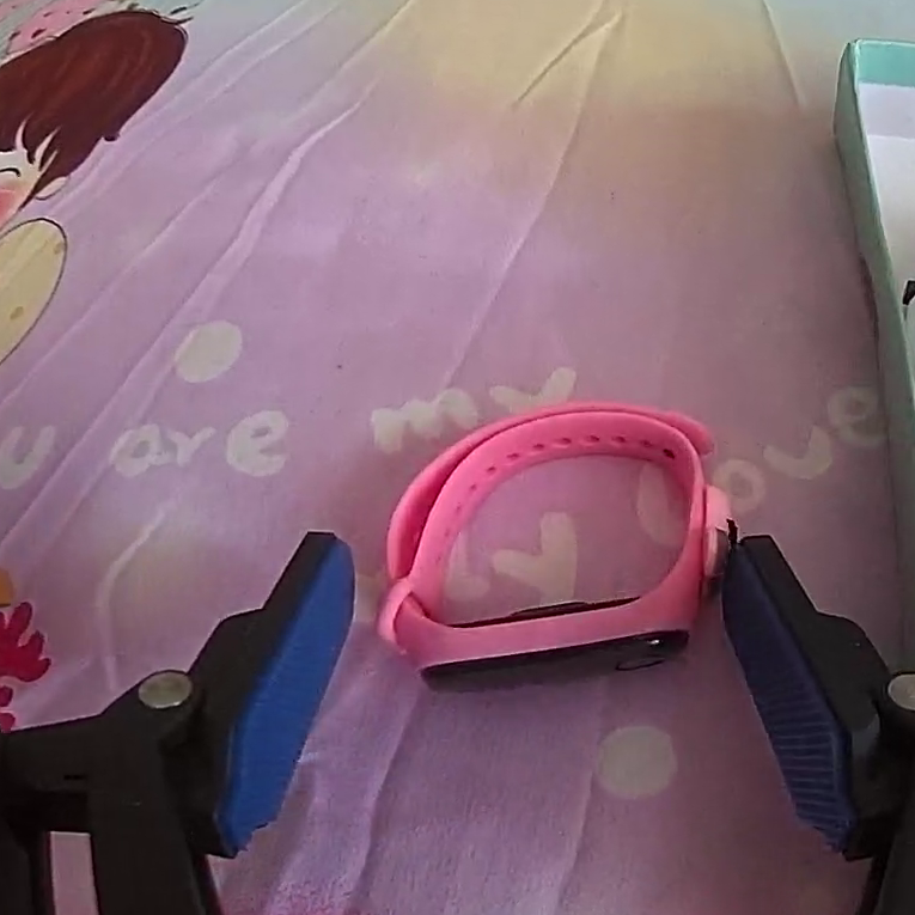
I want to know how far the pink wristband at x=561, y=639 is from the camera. Its depth is about 0.113 m.
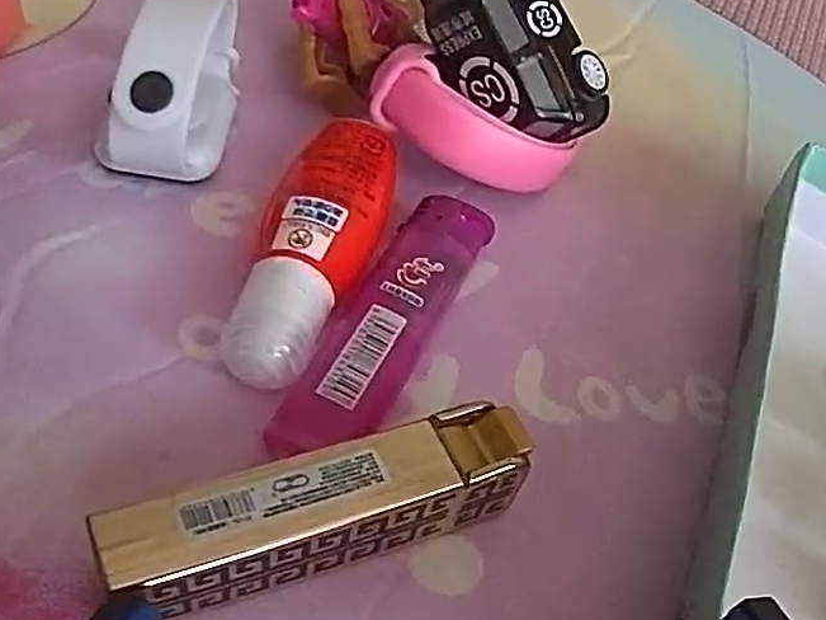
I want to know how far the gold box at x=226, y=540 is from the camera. Its depth is about 0.120 m.
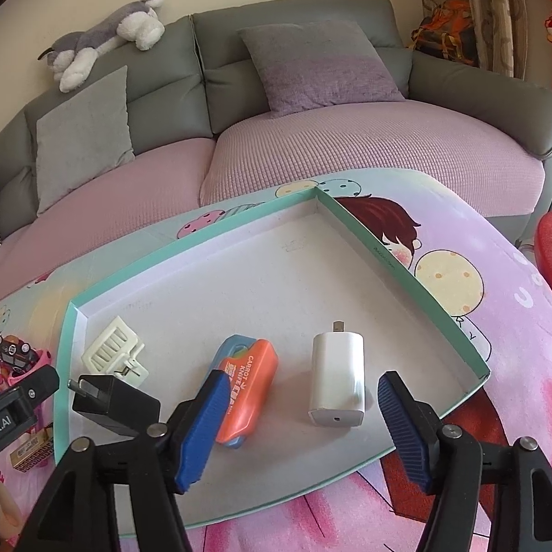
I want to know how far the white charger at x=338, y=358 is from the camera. Its depth is about 0.136 m.
